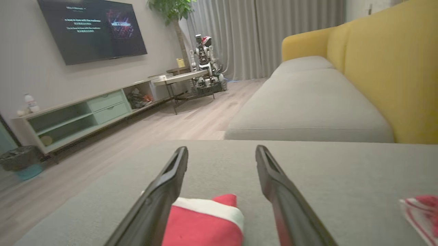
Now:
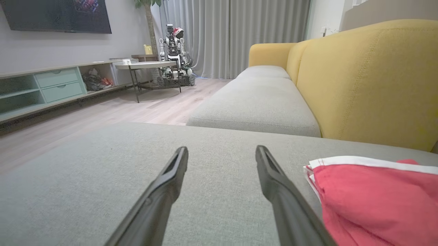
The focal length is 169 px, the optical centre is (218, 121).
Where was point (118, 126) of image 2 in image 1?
[157, 146]
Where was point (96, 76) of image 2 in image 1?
[138, 94]
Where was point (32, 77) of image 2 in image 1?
[86, 103]
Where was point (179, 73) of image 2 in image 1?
[211, 81]
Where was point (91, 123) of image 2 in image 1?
[138, 138]
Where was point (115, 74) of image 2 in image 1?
[153, 91]
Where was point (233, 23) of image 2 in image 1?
[260, 20]
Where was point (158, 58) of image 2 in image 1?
[191, 69]
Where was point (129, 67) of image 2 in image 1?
[165, 82]
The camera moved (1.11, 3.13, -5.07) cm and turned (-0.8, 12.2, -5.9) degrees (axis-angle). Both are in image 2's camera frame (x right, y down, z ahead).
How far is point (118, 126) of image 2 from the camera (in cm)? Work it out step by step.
Same point in image 1: (157, 146)
Lens distortion: small
With the camera's turn undone = (157, 146) rotated by (0.8, -12.2, 5.9) degrees = (110, 137)
Parallax in y = 137 − 126 = 11 px
Pixels from centre = 137 − 121 = 16 px
Depth = (focal length × move down − pixels from centre × move ahead) ÷ parallax = (169 × 3.13 − 16 × (-5.07)) ÷ 11 = (528.97 − (-81.12)) ÷ 11 = 610.09 ÷ 11 = 55.5 cm
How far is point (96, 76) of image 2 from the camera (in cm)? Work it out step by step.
Same point in image 1: (138, 94)
Lens distortion: small
With the camera's turn undone = (138, 94) rotated by (0.8, -12.2, 5.9) degrees = (92, 76)
Parallax in x = 92 − 96 = -4 px, too small to triangulate
Depth ≈ 213.8 cm
